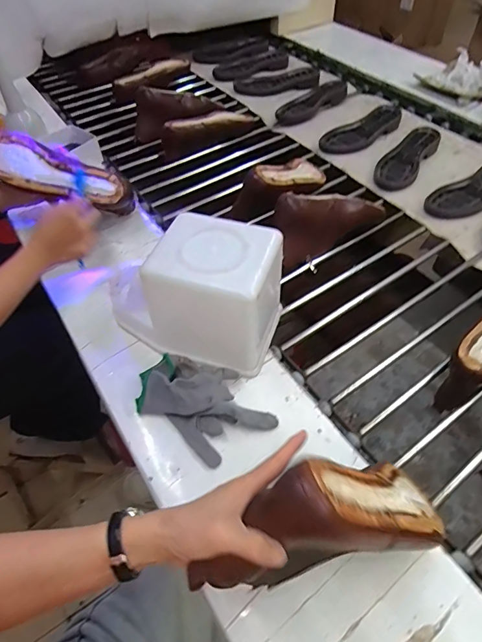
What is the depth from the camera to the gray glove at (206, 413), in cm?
54.1
